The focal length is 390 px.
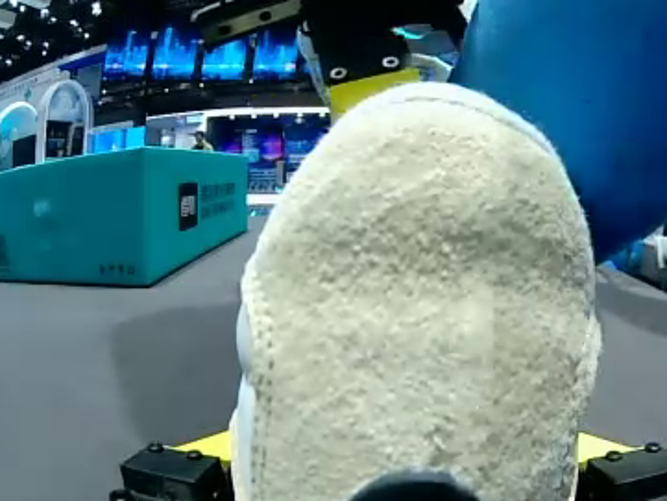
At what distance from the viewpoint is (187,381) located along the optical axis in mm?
202

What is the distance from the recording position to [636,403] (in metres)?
0.15

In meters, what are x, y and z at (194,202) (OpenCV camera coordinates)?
(-0.179, -0.063, 0.479)

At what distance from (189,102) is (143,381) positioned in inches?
234.26

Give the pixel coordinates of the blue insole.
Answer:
[656,32]

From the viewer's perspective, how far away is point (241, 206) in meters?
0.67

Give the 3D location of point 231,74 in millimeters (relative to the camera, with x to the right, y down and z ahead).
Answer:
(-1592, -2551, 5224)

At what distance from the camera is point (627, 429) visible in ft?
0.44

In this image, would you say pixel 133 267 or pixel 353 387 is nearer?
pixel 353 387

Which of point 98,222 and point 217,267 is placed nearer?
point 98,222

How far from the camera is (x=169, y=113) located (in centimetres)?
529.5

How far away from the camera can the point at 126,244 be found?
1.198 ft

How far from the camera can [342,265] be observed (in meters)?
0.06

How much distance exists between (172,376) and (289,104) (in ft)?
18.37

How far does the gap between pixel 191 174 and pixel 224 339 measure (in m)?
0.27

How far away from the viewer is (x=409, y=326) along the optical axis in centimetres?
5.2

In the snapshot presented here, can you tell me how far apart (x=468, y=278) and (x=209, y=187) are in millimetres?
519

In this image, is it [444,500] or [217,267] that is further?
[217,267]
